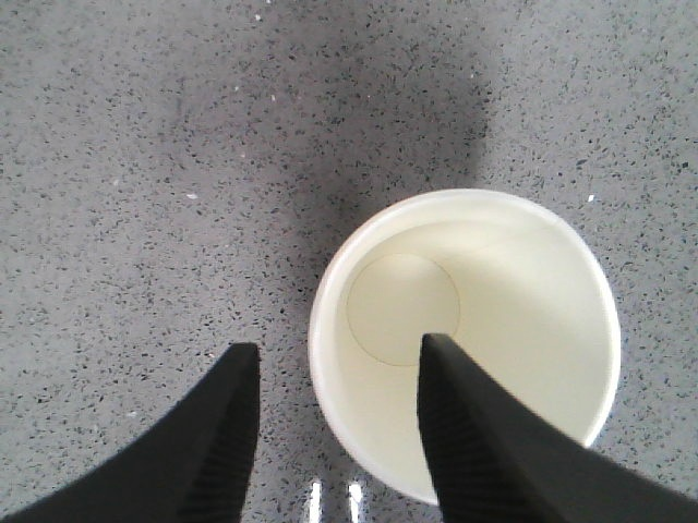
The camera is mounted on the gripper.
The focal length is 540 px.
> Camera distance of point x=609, y=366? Measure in mm. Return JSON.
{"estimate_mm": 151}
> Which is farther from the spot the photo was taken from, point x=352, y=450 or point x=445, y=40? Return JSON.
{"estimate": "point x=445, y=40"}
> Does point x=257, y=290 lie beyond 400 millimeters of the camera? Return JSON.
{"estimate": false}
> What's the distance from my viewpoint to point x=670, y=209? Measure in mm. Return JSON.
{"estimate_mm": 289}
> is point x=209, y=241 further away than 700 millimeters from cam
Return JSON.
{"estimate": false}
> For this image, determine the depth of point x=296, y=440. Measure in mm. Return JSON.
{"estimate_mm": 278}
